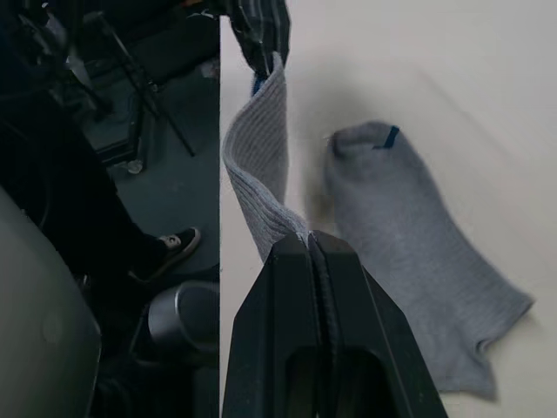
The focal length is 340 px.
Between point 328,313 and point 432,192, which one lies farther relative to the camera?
point 432,192

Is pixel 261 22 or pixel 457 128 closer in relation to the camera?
pixel 261 22

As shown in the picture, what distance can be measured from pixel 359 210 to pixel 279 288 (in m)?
0.199

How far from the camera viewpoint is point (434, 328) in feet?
0.625

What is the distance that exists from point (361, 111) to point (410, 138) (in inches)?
2.38

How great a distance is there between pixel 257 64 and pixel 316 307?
157mm

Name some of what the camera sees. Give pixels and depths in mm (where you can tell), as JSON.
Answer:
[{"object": "held sock", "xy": [259, 170]}, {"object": "flat sock", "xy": [422, 256], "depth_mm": 218}]

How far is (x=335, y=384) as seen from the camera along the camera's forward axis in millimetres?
61

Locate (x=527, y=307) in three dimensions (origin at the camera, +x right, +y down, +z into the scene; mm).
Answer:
(134, 54, 184)

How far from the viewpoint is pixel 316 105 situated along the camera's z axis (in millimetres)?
352

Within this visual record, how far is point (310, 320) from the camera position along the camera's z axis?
6.1 centimetres

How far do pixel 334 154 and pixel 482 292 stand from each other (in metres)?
0.155

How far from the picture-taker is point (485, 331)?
18.3cm

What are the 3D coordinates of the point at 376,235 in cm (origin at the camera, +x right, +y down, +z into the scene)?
(6.7, 1.9, 23.7)

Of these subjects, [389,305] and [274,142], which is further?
[274,142]

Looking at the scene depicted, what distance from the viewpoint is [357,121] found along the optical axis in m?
0.321

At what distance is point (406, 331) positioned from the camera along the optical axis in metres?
0.064

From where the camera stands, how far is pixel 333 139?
0.307 meters
